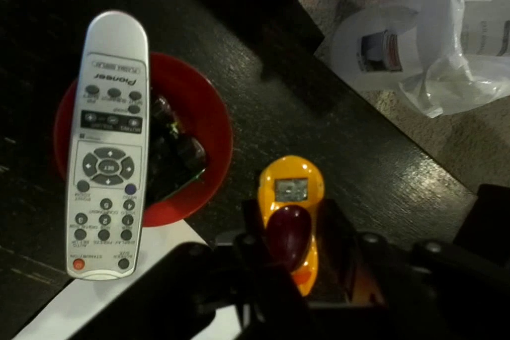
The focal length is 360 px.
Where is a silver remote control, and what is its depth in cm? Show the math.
Position in the image: (110, 121)
Edges: (70, 143), (147, 148)
Apparent size = sqrt((147 - 70)**2 + (148 - 143)**2) = 77 px
Physical size ~ 4.4 cm
Depth = focal length * physical size / apparent size = 360 * 4.4 / 77 = 20.6 cm
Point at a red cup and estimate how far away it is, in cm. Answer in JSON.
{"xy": [179, 82], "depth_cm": 25.9}
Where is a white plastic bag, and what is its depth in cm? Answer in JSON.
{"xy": [464, 72], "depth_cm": 48.6}
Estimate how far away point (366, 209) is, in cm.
37.8
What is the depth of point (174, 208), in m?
0.27
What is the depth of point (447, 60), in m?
0.48
